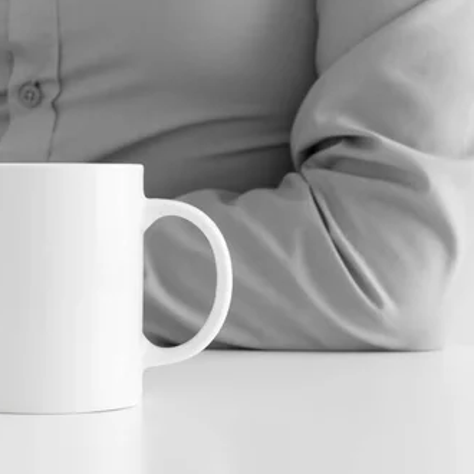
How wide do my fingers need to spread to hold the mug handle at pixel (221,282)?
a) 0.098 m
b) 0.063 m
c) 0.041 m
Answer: c
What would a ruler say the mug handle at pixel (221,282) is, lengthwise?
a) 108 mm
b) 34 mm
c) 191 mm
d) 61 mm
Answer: d
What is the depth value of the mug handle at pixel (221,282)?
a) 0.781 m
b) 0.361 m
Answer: a
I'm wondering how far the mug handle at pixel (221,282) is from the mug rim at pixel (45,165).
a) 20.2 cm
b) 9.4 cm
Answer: b
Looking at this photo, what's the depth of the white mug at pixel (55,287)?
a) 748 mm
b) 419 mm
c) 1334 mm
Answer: a
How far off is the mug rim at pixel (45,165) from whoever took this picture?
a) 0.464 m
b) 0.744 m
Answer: b
